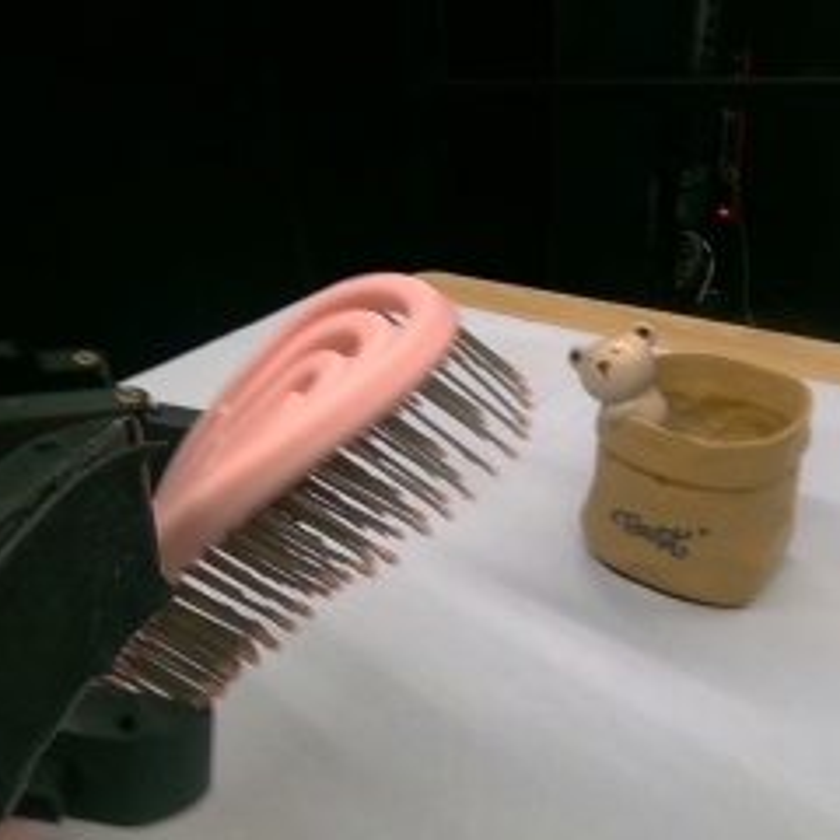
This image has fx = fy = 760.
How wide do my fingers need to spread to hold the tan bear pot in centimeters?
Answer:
7 cm
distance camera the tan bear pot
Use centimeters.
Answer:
27 cm
